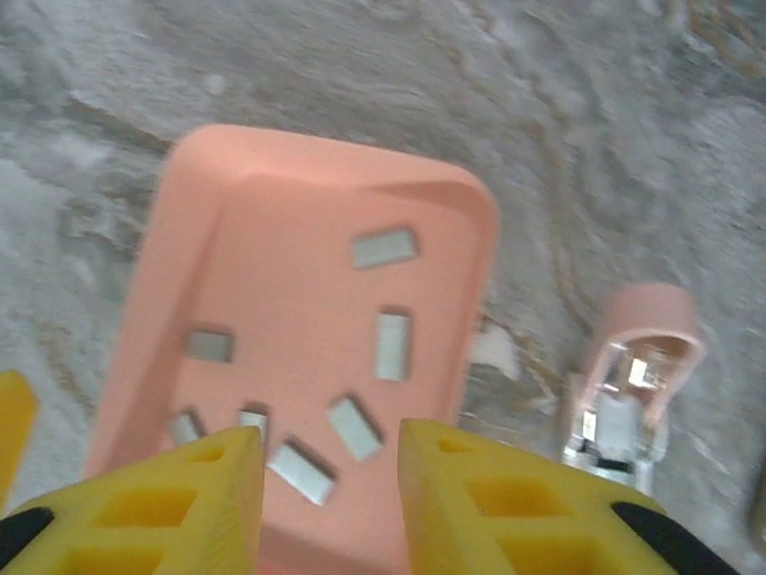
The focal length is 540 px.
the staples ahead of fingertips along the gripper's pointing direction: 11.2 cm.
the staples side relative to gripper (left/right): Right.
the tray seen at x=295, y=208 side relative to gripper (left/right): Left.
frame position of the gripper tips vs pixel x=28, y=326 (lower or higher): Lower.
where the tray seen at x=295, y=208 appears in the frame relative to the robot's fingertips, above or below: Above.
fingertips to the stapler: 13.2 cm.
